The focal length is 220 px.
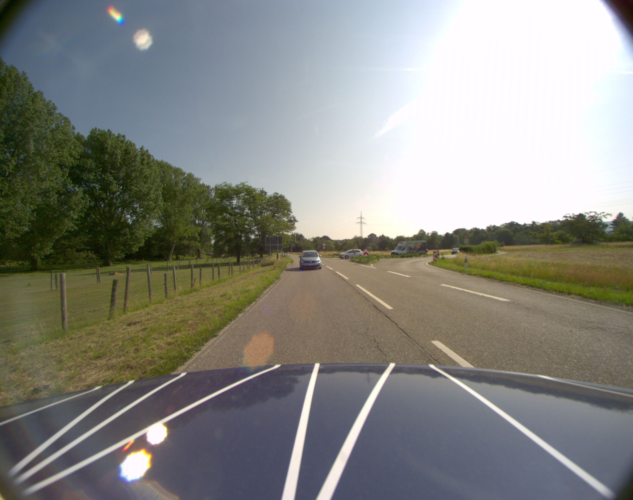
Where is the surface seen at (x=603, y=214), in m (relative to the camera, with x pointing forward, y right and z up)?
(44.38, 57.05, 7.50)

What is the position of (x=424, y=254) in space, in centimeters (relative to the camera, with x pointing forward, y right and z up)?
(3917, 1878, -31)

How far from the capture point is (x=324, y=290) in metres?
9.06

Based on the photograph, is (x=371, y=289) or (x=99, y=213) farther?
(x=99, y=213)

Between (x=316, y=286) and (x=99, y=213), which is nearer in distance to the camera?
(x=316, y=286)

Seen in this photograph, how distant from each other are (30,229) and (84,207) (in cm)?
787

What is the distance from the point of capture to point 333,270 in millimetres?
17045

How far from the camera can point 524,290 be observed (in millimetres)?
8271

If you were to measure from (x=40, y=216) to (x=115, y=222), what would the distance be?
730 inches

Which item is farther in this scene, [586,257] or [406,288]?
[586,257]

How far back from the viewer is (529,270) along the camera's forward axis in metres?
11.2

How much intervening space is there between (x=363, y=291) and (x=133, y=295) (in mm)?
14700

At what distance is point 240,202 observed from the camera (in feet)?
161

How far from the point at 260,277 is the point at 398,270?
968cm

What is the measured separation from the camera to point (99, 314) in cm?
925

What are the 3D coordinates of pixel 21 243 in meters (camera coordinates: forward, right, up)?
(42.83, -57.13, 1.66)

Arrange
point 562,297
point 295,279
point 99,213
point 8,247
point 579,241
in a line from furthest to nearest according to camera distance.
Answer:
point 99,213 → point 579,241 → point 8,247 → point 295,279 → point 562,297

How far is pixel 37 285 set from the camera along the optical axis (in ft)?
72.0

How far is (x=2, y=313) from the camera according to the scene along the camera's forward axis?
1053 centimetres

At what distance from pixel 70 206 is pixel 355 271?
62913 millimetres

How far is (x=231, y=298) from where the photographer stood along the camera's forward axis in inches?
299

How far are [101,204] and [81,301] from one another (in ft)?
195

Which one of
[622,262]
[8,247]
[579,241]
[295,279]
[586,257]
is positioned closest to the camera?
[295,279]
